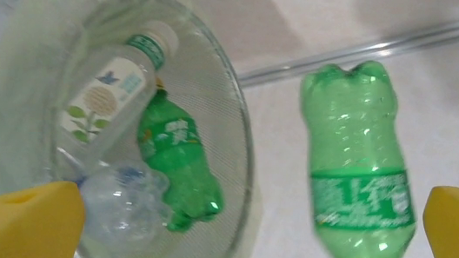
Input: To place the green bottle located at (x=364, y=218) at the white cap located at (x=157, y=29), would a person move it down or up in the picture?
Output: up
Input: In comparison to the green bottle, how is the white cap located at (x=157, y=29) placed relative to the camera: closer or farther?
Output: farther
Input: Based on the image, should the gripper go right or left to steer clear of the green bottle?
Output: left
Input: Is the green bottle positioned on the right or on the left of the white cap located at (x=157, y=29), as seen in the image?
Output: right
